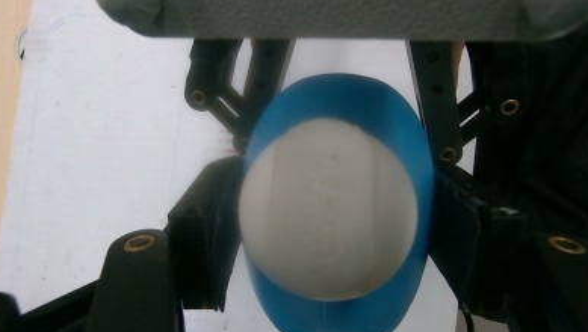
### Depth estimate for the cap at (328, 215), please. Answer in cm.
Roughly 6.9 cm.

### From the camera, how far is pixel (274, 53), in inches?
Roughly 4.0 in.

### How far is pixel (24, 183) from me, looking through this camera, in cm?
Roughly 37.7 cm.

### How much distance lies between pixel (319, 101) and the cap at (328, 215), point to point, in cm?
Roughly 2.6 cm.

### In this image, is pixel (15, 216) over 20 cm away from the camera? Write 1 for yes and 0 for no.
1

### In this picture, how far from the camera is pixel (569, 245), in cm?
Roughly 6.7 cm.

